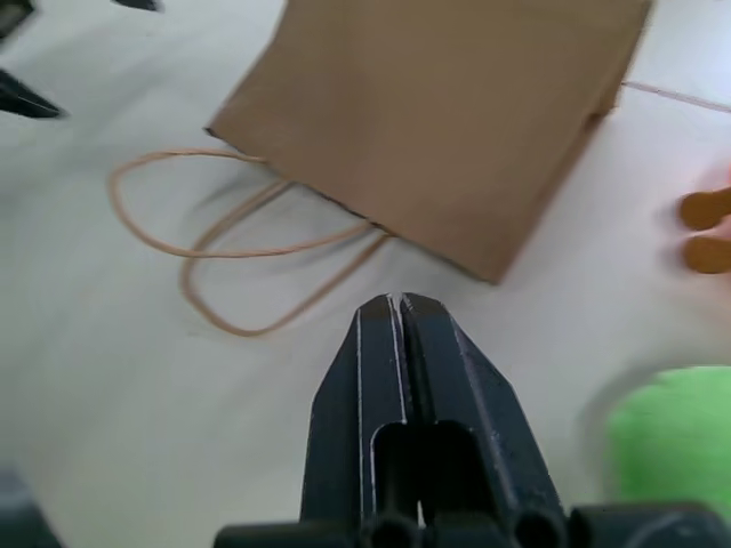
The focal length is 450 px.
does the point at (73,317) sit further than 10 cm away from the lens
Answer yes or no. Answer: yes
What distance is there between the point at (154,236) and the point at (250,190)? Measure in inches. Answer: 2.4 in
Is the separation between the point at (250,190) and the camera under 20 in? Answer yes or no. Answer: yes
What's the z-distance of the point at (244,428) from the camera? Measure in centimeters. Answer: 19.0 cm
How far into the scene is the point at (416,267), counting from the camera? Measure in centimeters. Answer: 22.6 cm
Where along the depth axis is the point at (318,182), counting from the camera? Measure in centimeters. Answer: 24.5 cm
